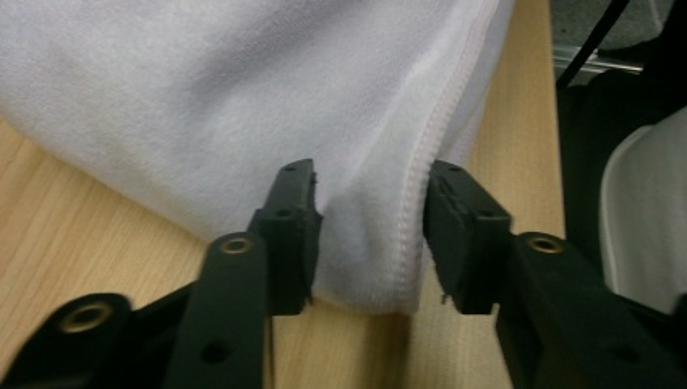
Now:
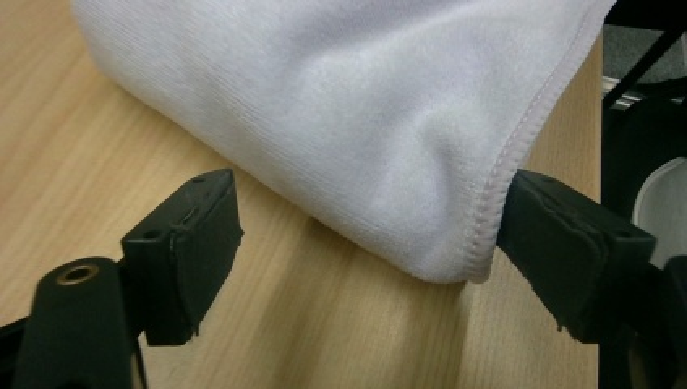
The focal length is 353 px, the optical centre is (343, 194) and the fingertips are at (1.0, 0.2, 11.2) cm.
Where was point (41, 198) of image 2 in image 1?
[15, 260]
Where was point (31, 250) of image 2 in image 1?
[10, 312]
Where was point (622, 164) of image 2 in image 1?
[587, 143]
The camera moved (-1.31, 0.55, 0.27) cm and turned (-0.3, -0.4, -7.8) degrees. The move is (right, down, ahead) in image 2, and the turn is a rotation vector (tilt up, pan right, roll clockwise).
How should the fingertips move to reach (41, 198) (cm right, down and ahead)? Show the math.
Same point in image 1: (15, 260)
Lens distortion: small
Corrected for the turn = (15, 260) rotated by (0.3, 0.4, 7.8) degrees = (14, 213)
Shift in x = 14 - 41 = -27 px
Pixels from centre = 14 - 343 = -329 px
Depth = (focal length * move right - pixels from centre * move ahead) / shift = (353 * (-1.31) - (-329) * 0.27) / (-27) = (-462.43 - (-88.83)) / (-27) = -373.6 / (-27) = 13.8 cm
Right of the camera ≈ -12.0 cm
Down from the camera ≈ 0.1 cm
From the fingertips = (right, down, depth) - fingertips = (-12.0, 0.1, 13.8) - (1.0, 0.2, 11.2) = (-13.0, -0.1, 2.6) cm
Between the fingers? no
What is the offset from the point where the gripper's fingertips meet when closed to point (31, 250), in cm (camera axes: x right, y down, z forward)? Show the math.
Same point in image 1: (10, 312)
Lens distortion: small
Corrected for the turn = (10, 312) rotated by (0.3, 0.4, 7.8) degrees = (2, 263)
Shift in x = 2 - 31 = -29 px
Pixels from centre = 2 - 343 = -341 px
Depth = (focal length * move right - pixels from centre * move ahead) / shift = (353 * (-1.31) - (-341) * 0.27) / (-29) = (-462.43 - (-92.07)) / (-29) = -370.36 / (-29) = 12.8 cm
Right of the camera ≈ -11.5 cm
Down from the camera ≈ 2.0 cm
From the fingertips = (right, down, depth) - fingertips = (-11.5, 2.0, 12.8) - (1.0, 0.2, 11.2) = (-12.5, 1.8, 1.6) cm
Between the fingers? no
